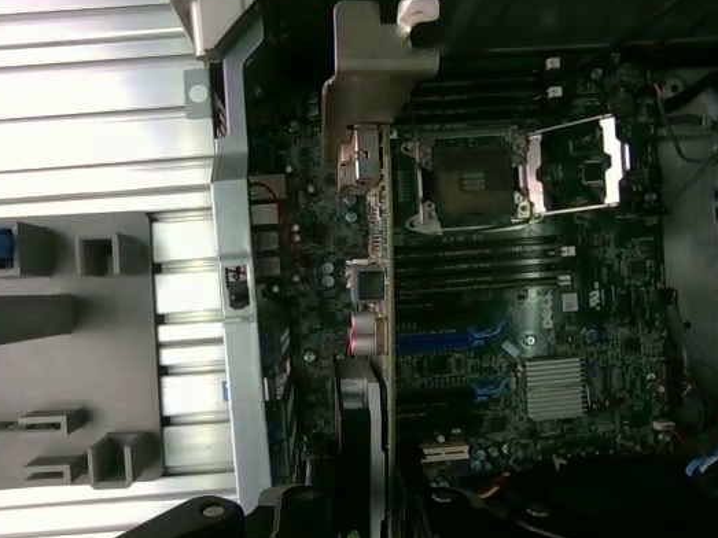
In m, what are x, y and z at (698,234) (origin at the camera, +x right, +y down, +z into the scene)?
(0.266, -0.027, 0.436)

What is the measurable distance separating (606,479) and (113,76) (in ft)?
1.531

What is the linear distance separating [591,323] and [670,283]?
3.13 inches

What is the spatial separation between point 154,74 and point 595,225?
355 mm

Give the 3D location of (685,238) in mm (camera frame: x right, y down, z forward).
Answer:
(256, -24, 435)

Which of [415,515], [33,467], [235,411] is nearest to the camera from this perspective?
[415,515]

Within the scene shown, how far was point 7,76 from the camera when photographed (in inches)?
16.10

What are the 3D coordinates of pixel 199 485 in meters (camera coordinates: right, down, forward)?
(-0.124, 0.169, 0.407)

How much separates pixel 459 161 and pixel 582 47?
122mm

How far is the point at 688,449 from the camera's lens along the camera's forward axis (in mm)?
410

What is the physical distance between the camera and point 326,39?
14.37 inches

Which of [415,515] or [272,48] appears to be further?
[272,48]

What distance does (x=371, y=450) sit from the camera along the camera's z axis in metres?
0.136

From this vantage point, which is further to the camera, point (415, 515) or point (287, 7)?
point (287, 7)

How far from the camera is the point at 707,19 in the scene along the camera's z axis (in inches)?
14.72

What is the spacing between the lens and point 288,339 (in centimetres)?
39.0

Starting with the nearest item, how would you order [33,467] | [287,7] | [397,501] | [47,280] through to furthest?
[397,501]
[287,7]
[33,467]
[47,280]

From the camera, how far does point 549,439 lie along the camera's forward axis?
1.339ft

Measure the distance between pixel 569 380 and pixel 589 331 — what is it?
40 mm

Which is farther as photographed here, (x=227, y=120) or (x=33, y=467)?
(x=33, y=467)

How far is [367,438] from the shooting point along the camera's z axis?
0.136 metres

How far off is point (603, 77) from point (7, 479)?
548mm

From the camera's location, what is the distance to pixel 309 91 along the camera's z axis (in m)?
0.403
